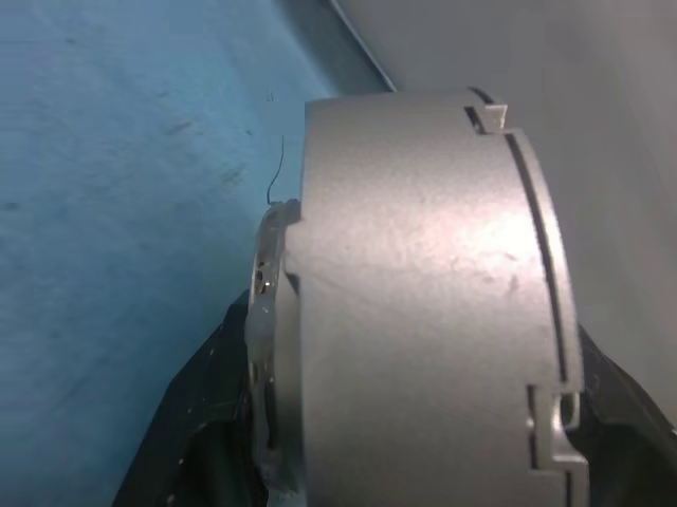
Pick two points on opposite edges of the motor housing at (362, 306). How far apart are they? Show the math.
Physical span ≈ 5.1 cm
Edge pixels: (249, 313), (573, 295)
Span in the image = sqrt((573 - 249)^2 + (313 - 295)^2) = 324 px
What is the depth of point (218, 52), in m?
0.220
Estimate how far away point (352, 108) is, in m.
0.074
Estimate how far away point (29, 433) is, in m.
0.072
